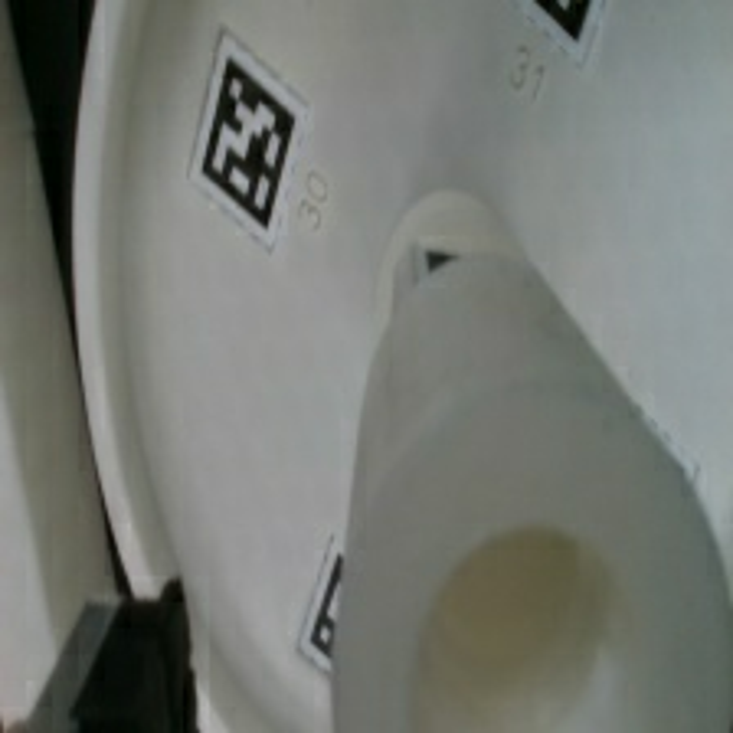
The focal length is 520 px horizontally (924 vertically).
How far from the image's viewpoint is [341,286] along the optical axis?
0.484 ft

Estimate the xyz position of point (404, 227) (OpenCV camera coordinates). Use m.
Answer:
(0.009, -0.021, 0.143)

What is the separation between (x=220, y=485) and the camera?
158mm

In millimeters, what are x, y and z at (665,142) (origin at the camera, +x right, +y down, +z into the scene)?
(78, -32, 137)

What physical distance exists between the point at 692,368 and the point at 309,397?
109 millimetres

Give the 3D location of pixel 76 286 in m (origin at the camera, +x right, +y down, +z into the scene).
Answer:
(-0.079, -0.011, 0.139)

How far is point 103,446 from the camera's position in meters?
0.147

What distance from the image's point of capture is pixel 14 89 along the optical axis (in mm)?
141

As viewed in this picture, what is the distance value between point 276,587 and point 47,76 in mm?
106

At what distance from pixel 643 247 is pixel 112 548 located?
0.540 feet

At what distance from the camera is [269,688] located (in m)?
0.167

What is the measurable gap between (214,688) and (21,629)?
5.4 centimetres

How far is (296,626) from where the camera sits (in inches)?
6.46

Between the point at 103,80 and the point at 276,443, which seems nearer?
the point at 103,80

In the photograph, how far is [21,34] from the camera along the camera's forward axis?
0.144 meters

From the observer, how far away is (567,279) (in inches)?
5.67

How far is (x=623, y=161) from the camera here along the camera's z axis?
0.138m

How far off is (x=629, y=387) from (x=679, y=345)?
0.047ft
